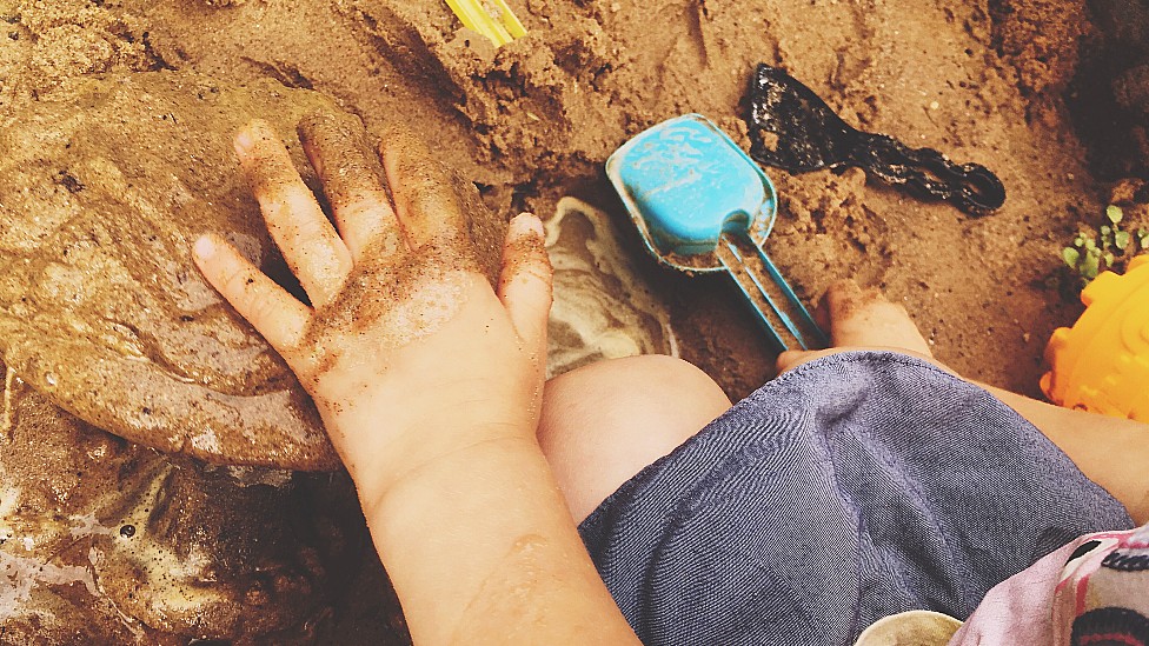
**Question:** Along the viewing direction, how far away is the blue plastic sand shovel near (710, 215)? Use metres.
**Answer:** Looks like 0.464 m.

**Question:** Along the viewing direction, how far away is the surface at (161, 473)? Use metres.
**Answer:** Looks like 0.357 m.

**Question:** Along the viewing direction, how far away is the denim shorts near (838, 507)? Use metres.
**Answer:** Looks like 0.323 m.

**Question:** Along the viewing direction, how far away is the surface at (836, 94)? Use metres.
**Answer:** Looks like 0.516 m.

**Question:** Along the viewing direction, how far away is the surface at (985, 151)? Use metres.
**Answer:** Looks like 0.529 m.

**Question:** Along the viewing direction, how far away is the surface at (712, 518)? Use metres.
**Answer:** Looks like 0.315 m.

